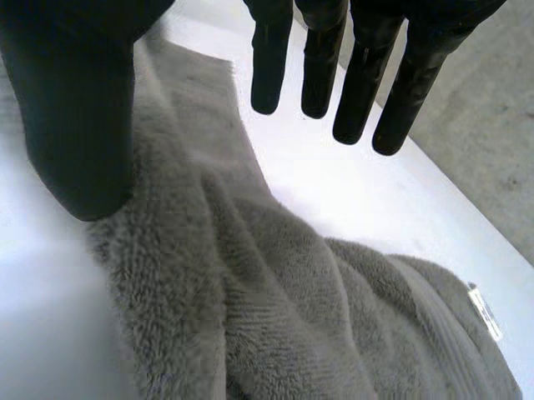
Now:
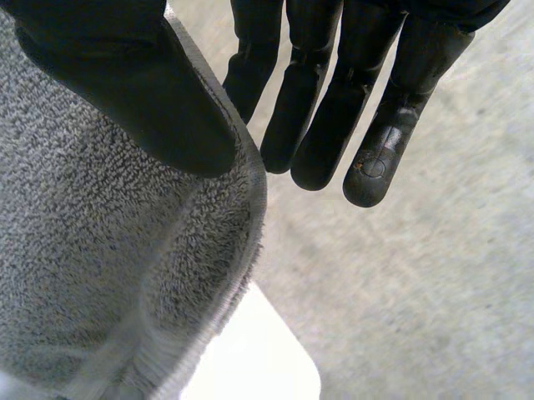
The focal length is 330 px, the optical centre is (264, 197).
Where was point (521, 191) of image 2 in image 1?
out of view
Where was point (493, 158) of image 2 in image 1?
out of view
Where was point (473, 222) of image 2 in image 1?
out of view
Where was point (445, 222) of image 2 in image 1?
out of view
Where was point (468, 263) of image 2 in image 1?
out of view
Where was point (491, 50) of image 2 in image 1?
out of view
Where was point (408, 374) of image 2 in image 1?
out of view
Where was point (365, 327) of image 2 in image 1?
out of view
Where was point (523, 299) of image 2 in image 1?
out of view
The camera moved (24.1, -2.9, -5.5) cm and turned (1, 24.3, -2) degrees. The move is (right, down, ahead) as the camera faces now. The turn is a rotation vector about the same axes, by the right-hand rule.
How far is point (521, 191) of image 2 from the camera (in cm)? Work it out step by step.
Same point in image 1: out of view, so can't triangulate
Depth by eye ≈ 60.6 cm
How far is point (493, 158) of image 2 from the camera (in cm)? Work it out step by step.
Same point in image 1: out of view, so can't triangulate
Depth by eye ≈ 61.4 cm
